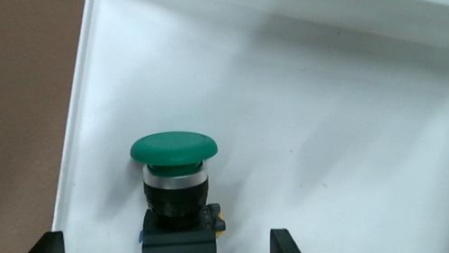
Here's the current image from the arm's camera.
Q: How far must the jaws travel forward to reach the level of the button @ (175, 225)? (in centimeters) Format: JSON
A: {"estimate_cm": 3.0}
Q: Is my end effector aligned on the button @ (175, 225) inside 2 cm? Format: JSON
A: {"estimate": true}
